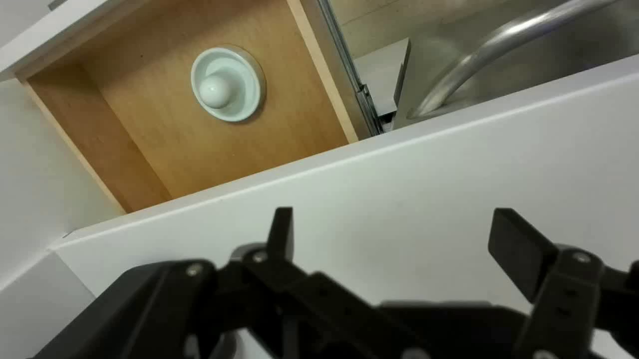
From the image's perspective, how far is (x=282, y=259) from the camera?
115 millimetres

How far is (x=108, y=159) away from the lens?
0.578 metres

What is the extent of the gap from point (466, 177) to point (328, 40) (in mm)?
231

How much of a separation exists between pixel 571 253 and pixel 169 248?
0.454 m

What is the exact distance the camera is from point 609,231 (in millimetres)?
328

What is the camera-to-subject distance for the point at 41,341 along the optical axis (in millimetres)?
489

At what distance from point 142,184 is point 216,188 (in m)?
0.252

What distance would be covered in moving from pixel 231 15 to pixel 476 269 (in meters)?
0.434

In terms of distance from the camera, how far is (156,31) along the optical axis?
0.522 meters

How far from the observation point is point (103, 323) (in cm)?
37.8

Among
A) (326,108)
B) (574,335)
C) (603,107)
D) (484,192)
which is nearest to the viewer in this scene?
(574,335)

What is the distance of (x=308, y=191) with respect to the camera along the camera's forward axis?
1.251ft

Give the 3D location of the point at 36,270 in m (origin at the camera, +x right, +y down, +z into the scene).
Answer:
(-0.393, 0.125, 0.505)

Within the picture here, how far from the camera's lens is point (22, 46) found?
0.422 m

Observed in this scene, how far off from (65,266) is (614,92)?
0.681 meters

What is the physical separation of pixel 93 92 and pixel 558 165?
64.0 cm

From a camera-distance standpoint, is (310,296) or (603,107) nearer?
(310,296)

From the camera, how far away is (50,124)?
578mm

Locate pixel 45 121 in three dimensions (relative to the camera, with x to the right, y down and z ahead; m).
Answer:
(-0.433, -0.092, 0.574)

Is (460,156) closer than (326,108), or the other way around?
(460,156)

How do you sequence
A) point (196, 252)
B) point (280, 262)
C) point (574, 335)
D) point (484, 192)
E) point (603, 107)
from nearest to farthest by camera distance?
point (574, 335) < point (280, 262) < point (603, 107) < point (484, 192) < point (196, 252)

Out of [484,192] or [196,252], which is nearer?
[484,192]

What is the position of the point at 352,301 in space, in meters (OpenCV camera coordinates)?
(0.007, 0.029, 0.089)
